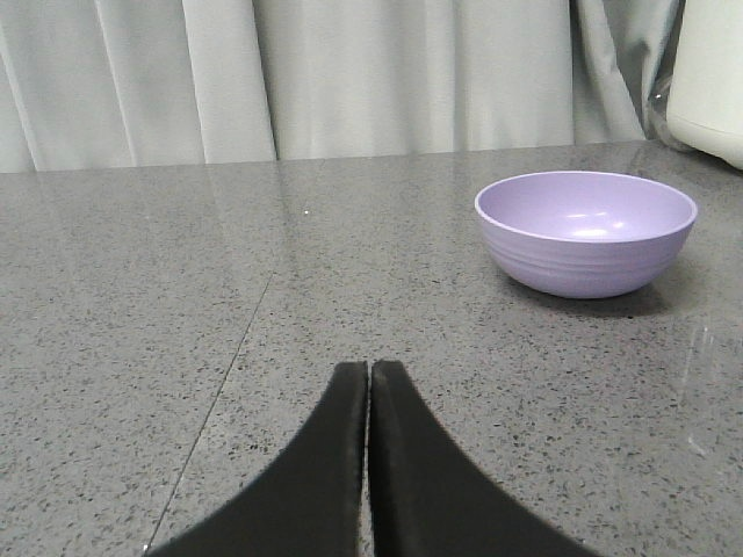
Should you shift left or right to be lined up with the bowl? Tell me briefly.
Measured against the claw, the bowl lies right.
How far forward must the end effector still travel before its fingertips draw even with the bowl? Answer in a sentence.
The remaining forward travel before the fingers are even with the bowl is 31.5 cm.
